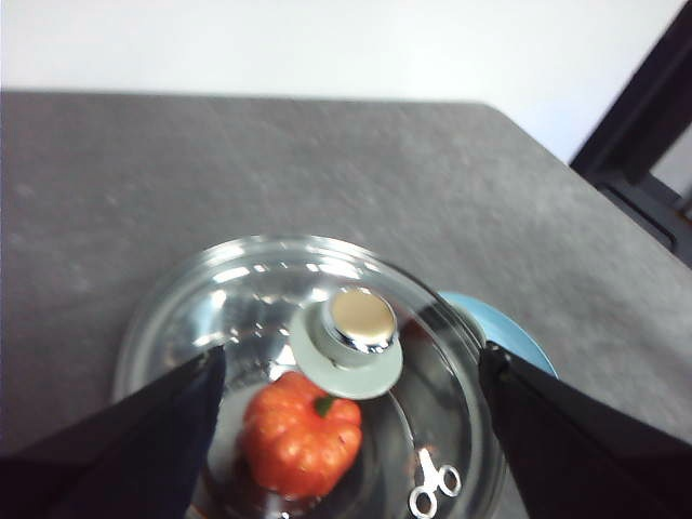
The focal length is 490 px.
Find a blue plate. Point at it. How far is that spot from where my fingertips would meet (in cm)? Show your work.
Where the fingertips would meet: pixel (353, 359), depth ≈ 13.3 cm
Blue plate: pixel (501, 330), depth ≈ 58.3 cm
Ahead = object depth − fingertip depth = 58.3 − 13.3 = 45.0 cm
Right of the fingertips ≈ 17.4 cm
Down from the fingertips ≈ 5.6 cm
Total distance = √(ahead² + right² + down²) = √(45.0² + 17.4² + 5.6²) = 48.6 cm
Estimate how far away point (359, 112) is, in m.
0.906
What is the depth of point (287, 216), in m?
0.619
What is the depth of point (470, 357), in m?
0.364
